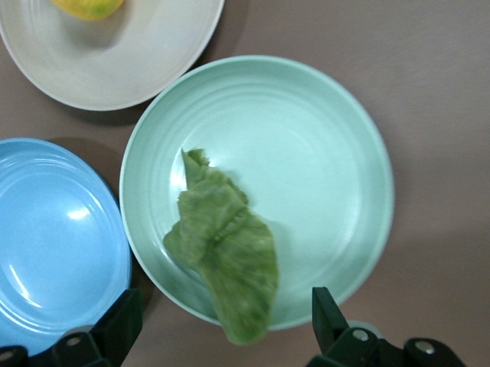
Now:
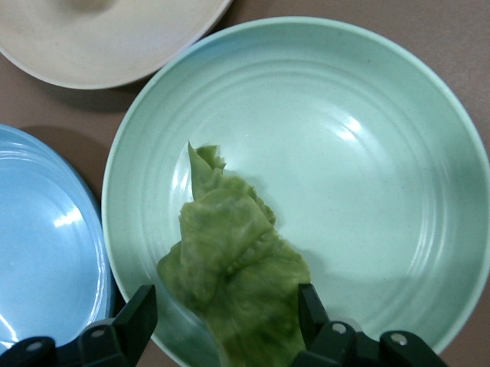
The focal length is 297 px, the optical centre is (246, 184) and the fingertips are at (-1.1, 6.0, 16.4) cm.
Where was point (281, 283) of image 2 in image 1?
[252, 244]
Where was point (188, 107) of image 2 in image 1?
[180, 120]
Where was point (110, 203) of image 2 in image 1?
[125, 195]
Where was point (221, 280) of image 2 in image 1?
[210, 245]
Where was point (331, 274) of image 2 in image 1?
[289, 237]
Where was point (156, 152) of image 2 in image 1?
[157, 155]
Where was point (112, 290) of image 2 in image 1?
[130, 260]
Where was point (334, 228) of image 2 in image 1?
[291, 205]
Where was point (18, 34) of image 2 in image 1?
[43, 67]
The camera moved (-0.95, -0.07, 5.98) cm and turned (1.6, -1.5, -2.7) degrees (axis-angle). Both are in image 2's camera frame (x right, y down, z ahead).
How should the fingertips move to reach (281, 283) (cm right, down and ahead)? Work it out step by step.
In image 1: (252, 244)
Lens distortion: small
With the camera's turn undone = (252, 244) rotated by (-1.6, 1.5, 2.7) degrees = (257, 253)
Parallax in y = 253 - 283 = -30 px
Pixels from centre = 253 - 184 = 69 px
Depth = (focal length * move down - pixels from centre * move ahead) / parallax = (297 * (-0.07) - 69 * 5.98) / (-30) = (-20.79 - 412.62) / (-30) = -433.41 / (-30) = 14.4 cm
Right of the camera = (x - centre x) * depth / focal length = (281 - 246) * 14.4 / 297 = 1.7 cm
Down from the camera = (y - centre y) * depth / focal length = (283 - 184) * 14.4 / 297 = 4.8 cm
From the fingertips = (right, down, depth) - fingertips = (1.7, 4.8, 14.4) - (-1.1, 6.0, 16.4) = (2.8, -1.2, -2.0) cm
Would closing now pinch that exact spot? maybe
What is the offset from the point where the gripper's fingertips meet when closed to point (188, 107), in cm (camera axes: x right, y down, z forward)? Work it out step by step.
In image 1: (180, 120)
Lens distortion: small
With the camera's turn undone = (180, 120) rotated by (-1.6, 1.5, 2.7) degrees = (191, 126)
Parallax in y = 126 - 107 = 19 px
Pixels from centre = 126 - 184 = -58 px
Depth = (focal length * move down - pixels from centre * move ahead) / parallax = (297 * (-0.07) - (-58) * 5.98) / 19 = (-20.79 - (-346.84)) / 19 = 326.05 / 19 = 17.2 cm
Right of the camera = (x - centre x) * depth / focal length = (188 - 246) * 17.2 / 297 = -3.4 cm
Down from the camera = (y - centre y) * depth / focal length = (107 - 184) * 17.2 / 297 = -4.5 cm
From the fingertips = (right, down, depth) - fingertips = (-3.4, -4.5, 17.2) - (-1.1, 6.0, 16.4) = (-2.3, -10.5, 0.8) cm
Would closing now pinch that exact spot? no
